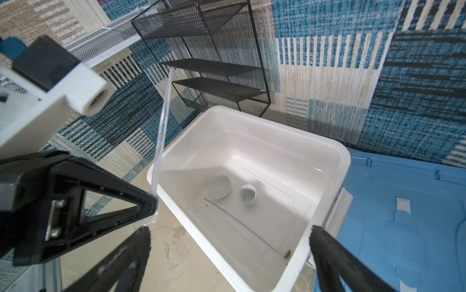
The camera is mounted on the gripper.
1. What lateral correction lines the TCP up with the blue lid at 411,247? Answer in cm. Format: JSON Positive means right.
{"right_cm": 30.9}
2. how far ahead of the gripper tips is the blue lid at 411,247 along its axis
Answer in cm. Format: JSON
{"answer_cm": 10.9}
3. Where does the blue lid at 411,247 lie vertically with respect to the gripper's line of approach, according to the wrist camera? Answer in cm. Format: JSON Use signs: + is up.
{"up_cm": -18.4}
